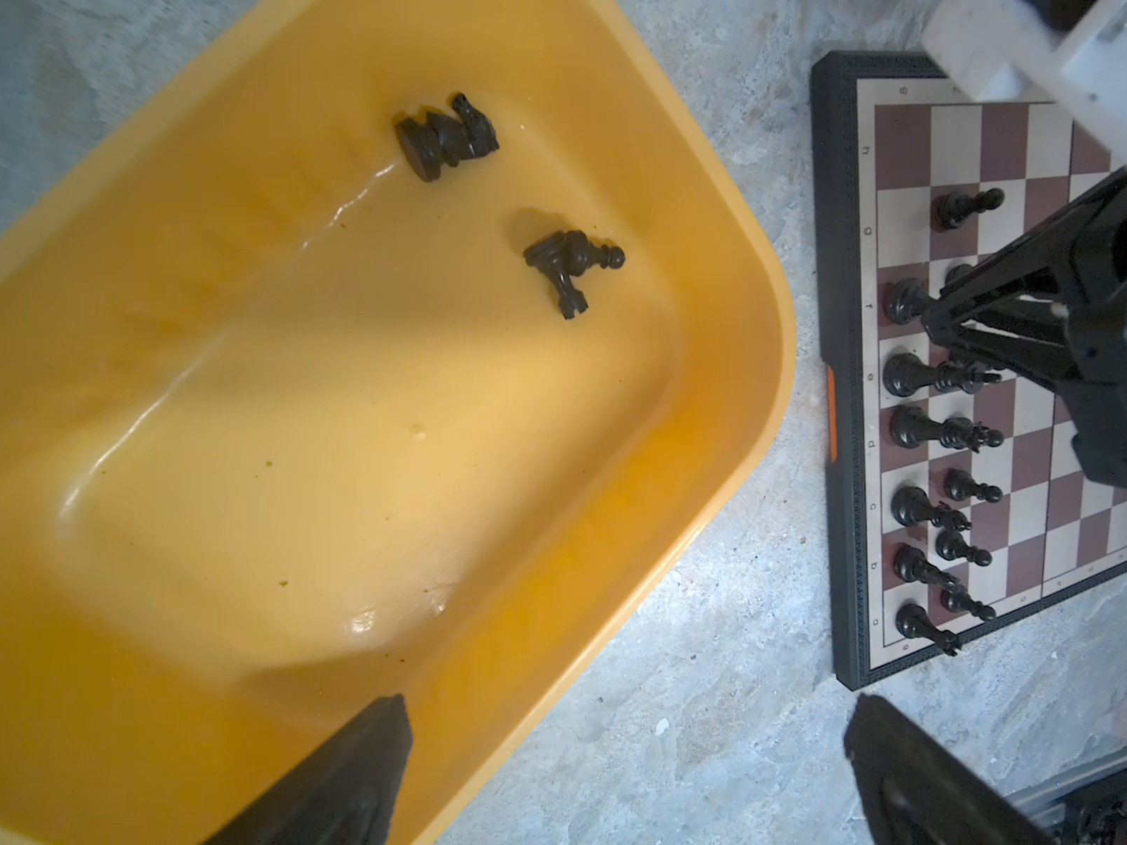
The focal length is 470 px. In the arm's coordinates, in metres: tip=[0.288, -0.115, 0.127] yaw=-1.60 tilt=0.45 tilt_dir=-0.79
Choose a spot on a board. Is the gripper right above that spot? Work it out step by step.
Board: pixel (908, 145)
Spot straight below the gripper: (537, 537)
Gap right in the picture ≈ 0.168 m
Gap up in the picture ≈ 0.161 m
Picture right, in the arm's axes = (cos(yaw), sin(yaw)) = (cos(-1.60), sin(-1.60)) = (-0.029, -1.000)
Picture up, in the arm's axes = (-sin(yaw), cos(yaw)) = (1.000, -0.029)
Move = gap right × picture right + gap up × picture up = 0.168 × (-0.029, -1.000) + 0.161 × (1.000, -0.029) = (0.156, -0.173) m
New position = tip + move = (0.288, -0.115) + (0.156, -0.173) = (0.444, -0.288) m
Length of the move = √(0.156² + (-0.173)²) = 0.233 m
Lined up (within 0.02 m)? 0.233 ≥ 0.02, so no
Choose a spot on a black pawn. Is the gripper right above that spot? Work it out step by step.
Black pawn: pixel (959, 485)
Spot straight below the gripper: (537, 537)
Gap right in the picture ≈ 0.220 m
Gap up in the picture ≈ 0.010 m
Picture right, in the arm's axes = (cos(yaw), sin(yaw)) = (cos(-1.60), sin(-1.60)) = (-0.029, -1.000)
Picture up, in the arm's axes = (-sin(yaw), cos(yaw)) = (1.000, -0.029)
Move = gap right × picture right + gap up × picture up = 0.220 × (-0.029, -1.000) + 0.010 × (1.000, -0.029) = (0.004, -0.220) m
New position = tip + move = (0.288, -0.115) + (0.004, -0.220) = (0.292, -0.335) m
Length of the move = √(0.004² + (-0.220)²) = 0.220 m
Lined up (within 0.02 m)? 0.220 ≥ 0.02, so no
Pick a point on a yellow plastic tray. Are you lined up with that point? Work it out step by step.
Yellow plastic tray: pixel (335, 482)
Spot straight below the gripper: (537, 537)
Gap right in the picture ≈ -0.074 m
Gap up in the picture ≈ 0.027 m
Picture right, in the arm's axes = (cos(yaw), sin(yaw)) = (cos(-1.60), sin(-1.60)) = (-0.029, -1.000)
Picture up, in the arm's axes = (-sin(yaw), cos(yaw)) = (1.000, -0.029)
Move = gap right × picture right + gap up × picture up = -0.074 × (-0.029, -1.000) + 0.027 × (1.000, -0.029) = (0.029, 0.073) m
New position = tip + move = (0.288, -0.115) + (0.029, 0.073) = (0.317, -0.042) m
Length of the move = √(0.029² + 0.073²) = 0.079 m
Lined up (within 0.02 m)? 0.079 ≥ 0.02, so no
